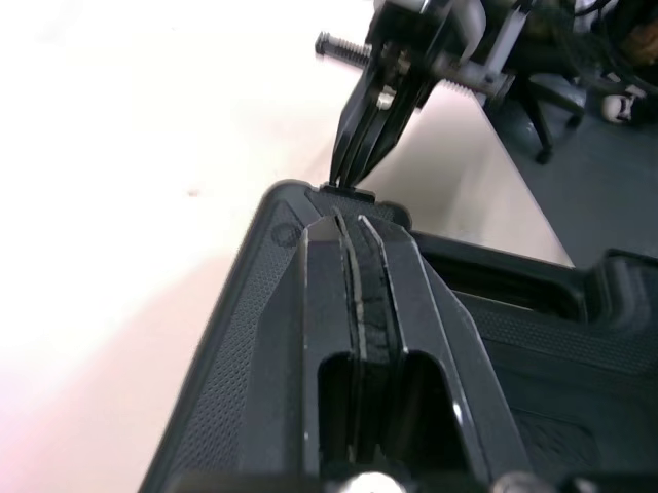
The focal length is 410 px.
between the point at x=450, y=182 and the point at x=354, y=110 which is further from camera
The point at x=450, y=182.
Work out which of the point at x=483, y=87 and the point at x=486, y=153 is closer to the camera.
The point at x=483, y=87.
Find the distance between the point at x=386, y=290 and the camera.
6.4 cm.
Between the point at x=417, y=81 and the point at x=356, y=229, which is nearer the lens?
The point at x=356, y=229.
